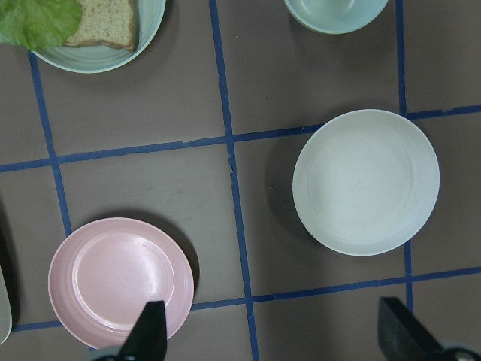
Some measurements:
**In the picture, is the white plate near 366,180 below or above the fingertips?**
above

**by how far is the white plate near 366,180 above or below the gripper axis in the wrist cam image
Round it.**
up by 2 centimeters

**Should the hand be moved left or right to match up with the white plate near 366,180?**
right

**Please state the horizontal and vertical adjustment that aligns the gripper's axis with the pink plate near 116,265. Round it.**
left by 20 centimeters, then down by 10 centimeters

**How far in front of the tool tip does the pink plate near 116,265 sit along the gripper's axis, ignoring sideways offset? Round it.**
33 centimeters

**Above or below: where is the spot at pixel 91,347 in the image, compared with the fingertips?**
below

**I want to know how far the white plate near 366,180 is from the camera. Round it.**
49 centimeters

